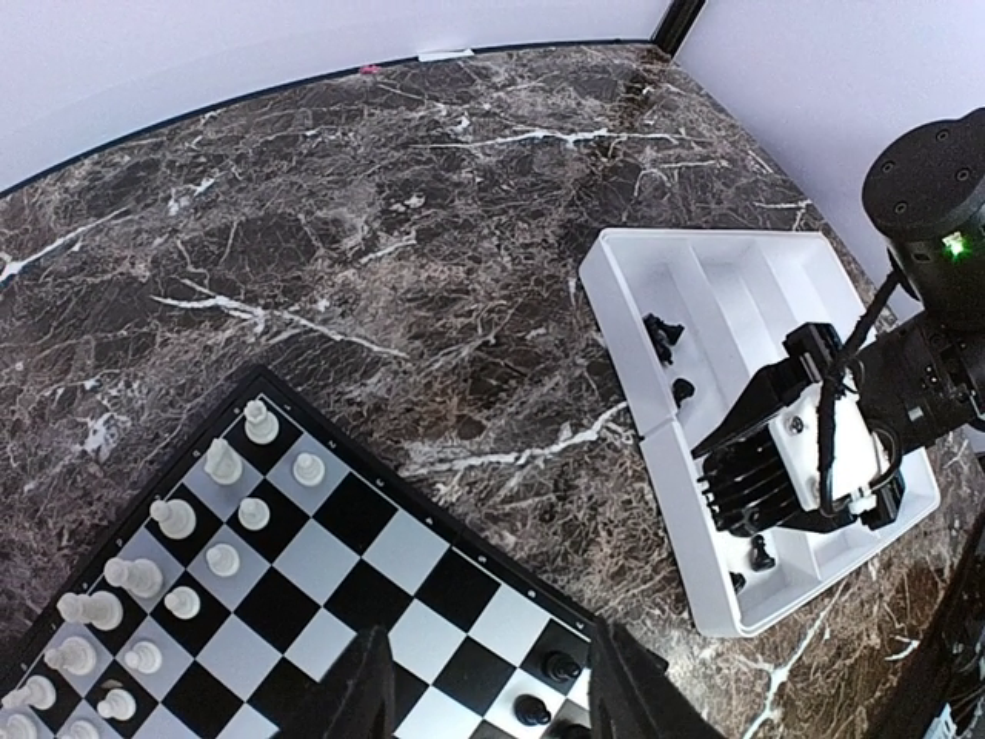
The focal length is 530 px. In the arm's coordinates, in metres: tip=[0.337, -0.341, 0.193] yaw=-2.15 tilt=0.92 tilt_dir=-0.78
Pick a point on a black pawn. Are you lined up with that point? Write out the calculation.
Black pawn: pixel (531, 712)
Where the gripper would land if it went straight down: (406, 633)
Offset right in the picture ≈ 0.062 m
Offset up in the picture ≈ -0.042 m
Picture right, in the arm's axes = (cos(yaw), sin(yaw)) = (cos(-2.15), sin(-2.15)) = (-0.547, -0.837)
Picture up, in the arm's axes = (-sin(yaw), cos(yaw)) = (0.837, -0.547)
Move = offset right × picture right + offset up × picture up = 0.062 × (-0.547, -0.837) + (-0.042) × (0.837, -0.547) = (-0.069, -0.029) m
Goal = tip + move = (0.337, -0.341) + (-0.069, -0.029) = (0.268, -0.370) m
Length of the move = √((-0.069)² + (-0.029)²) = 0.075 m
Lined up (within 0.02 m)? 0.075 ≥ 0.02, so no
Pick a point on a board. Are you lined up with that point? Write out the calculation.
Board: pixel (357, 553)
Where the gripper would land if it went straight down: (406, 633)
Offset right in the picture ≈ -0.024 m
Offset up in the picture ≈ 0.039 m
Picture right, in the arm's axes = (cos(yaw), sin(yaw)) = (cos(-2.15), sin(-2.15)) = (-0.547, -0.837)
Picture up, in the arm's axes = (-sin(yaw), cos(yaw)) = (0.837, -0.547)
Move = offset right × picture right + offset up × picture up = -0.024 × (-0.547, -0.837) + 0.039 × (0.837, -0.547) = (0.046, -0.001) m
Goal = tip + move = (0.337, -0.341) + (0.046, -0.001) = (0.383, -0.342) m
Length of the move = √(0.046² + (-0.001)²) = 0.046 m
Lined up (within 0.02 m)? 0.046 ≥ 0.02, so no
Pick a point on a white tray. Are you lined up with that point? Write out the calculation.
White tray: pixel (741, 288)
Where the gripper would land if it went straight down: (406, 633)
Offset right in the picture ≈ 0.264 m
Offset up in the picture ≈ 0.250 m
Picture right, in the arm's axes = (cos(yaw), sin(yaw)) = (cos(-2.15), sin(-2.15)) = (-0.547, -0.837)
Picture up, in the arm's axes = (-sin(yaw), cos(yaw)) = (0.837, -0.547)
Move = offset right × picture right + offset up × picture up = 0.264 × (-0.547, -0.837) + 0.250 × (0.837, -0.547) = (0.065, -0.358) m
Goal = tip + move = (0.337, -0.341) + (0.065, -0.358) = (0.402, -0.699) m
Length of the move = √(0.065² + (-0.358)²) = 0.364 m
Lined up (within 0.02 m)? 0.364 ≥ 0.02, so no
